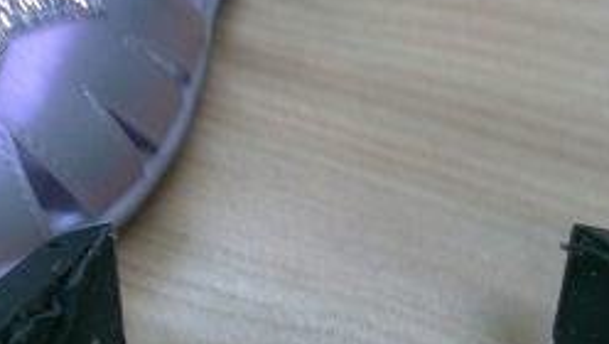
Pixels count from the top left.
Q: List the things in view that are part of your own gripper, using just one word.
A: Fingers
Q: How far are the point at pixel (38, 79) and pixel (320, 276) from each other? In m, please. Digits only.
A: 0.069
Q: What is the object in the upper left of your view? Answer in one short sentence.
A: It is a shiny, curved, purple-grey object with slots and a rim, but I can't tell exactly what it is.
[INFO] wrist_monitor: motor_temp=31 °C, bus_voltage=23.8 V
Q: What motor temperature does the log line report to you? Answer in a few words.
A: 31 °C
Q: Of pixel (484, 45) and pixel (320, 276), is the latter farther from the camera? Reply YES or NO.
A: NO.
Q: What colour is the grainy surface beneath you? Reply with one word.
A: Beige
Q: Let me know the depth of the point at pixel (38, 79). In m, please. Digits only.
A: 0.100
